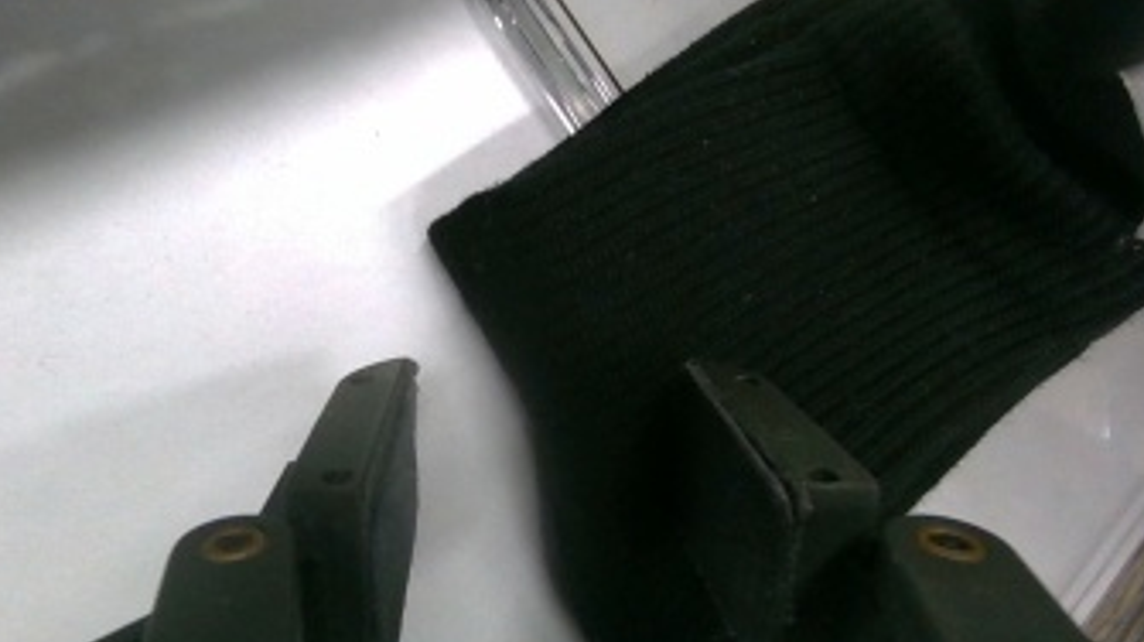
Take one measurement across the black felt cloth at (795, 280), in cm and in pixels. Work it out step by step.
Real size: about 7.5 cm
Endpoints: (655, 76), (934, 481)
Size in the image = sqrt((934 - 655)^2 + (481 - 76)^2) = 492 px
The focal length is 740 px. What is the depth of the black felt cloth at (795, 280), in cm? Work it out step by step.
Distance = focal length * real size / size in the image = 740 * 7.5 / 492 = 11.3 cm
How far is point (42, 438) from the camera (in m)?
0.099
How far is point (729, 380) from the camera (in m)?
0.091
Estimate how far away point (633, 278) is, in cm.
10.3
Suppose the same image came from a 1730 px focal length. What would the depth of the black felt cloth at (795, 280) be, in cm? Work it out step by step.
Distance = focal length * real size / size in the image = 1730 * 7.5 / 492 = 26.4 cm
